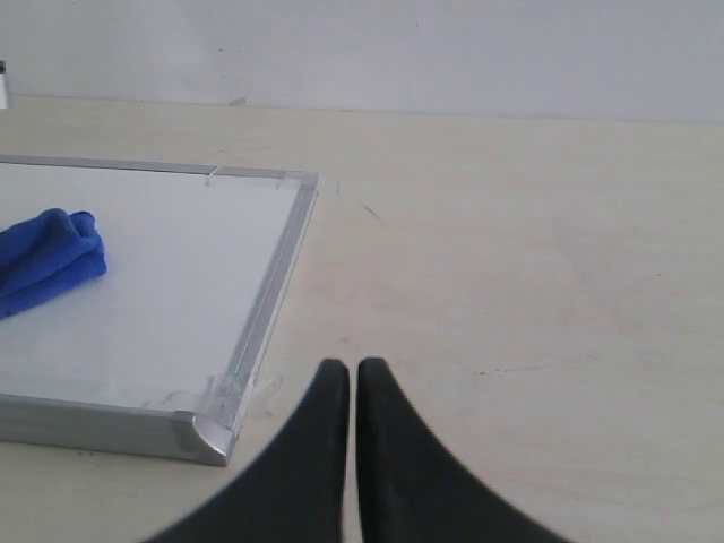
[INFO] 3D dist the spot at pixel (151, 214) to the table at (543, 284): 318 millimetres.
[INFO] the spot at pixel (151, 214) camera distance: 467 millimetres.
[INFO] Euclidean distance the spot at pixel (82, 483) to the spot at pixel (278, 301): 153 millimetres.
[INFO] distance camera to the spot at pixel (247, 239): 437 millimetres.
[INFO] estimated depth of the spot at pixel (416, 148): 579 millimetres.
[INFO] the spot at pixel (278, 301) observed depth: 381 millimetres.
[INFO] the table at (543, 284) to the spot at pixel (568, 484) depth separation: 122 millimetres.
